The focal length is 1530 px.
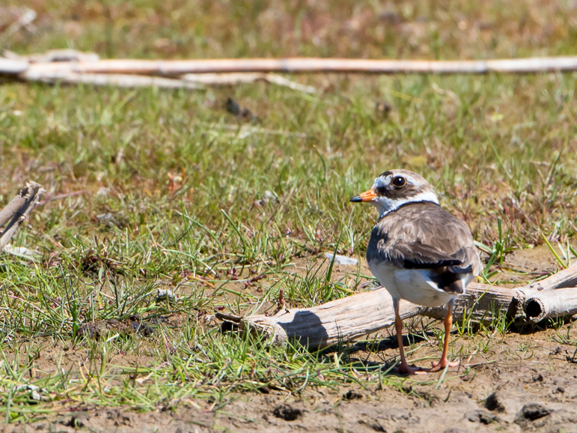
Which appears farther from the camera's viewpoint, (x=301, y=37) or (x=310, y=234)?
(x=301, y=37)

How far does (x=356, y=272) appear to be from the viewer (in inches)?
419

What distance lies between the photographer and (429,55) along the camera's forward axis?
65.7ft

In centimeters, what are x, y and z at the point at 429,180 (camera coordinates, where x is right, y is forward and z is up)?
(121, 1304, 30)

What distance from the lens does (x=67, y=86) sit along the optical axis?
17.7 metres

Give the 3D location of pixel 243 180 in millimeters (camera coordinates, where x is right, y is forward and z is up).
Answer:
(-378, 12881, 305)

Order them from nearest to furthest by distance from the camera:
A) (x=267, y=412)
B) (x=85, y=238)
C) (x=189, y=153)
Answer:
(x=267, y=412)
(x=85, y=238)
(x=189, y=153)

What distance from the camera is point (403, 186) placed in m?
9.64

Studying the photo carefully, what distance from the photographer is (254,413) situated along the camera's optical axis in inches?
295

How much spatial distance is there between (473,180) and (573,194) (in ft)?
3.50

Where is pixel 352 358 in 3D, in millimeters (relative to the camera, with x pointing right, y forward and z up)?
(364, 8743, -811)

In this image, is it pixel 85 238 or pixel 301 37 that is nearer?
pixel 85 238

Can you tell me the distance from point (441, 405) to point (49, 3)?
16.2 m

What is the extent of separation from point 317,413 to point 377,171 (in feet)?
19.8

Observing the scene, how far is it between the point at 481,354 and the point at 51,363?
7.94 feet

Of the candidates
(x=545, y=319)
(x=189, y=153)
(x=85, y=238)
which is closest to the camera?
(x=545, y=319)

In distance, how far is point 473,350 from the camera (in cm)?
878

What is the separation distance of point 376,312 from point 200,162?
17.0 feet

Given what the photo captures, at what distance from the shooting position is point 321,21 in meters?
21.5

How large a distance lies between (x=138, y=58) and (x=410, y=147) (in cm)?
629

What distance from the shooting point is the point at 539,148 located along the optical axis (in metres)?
14.1

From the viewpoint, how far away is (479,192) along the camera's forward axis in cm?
1286

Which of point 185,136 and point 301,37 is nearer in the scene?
point 185,136
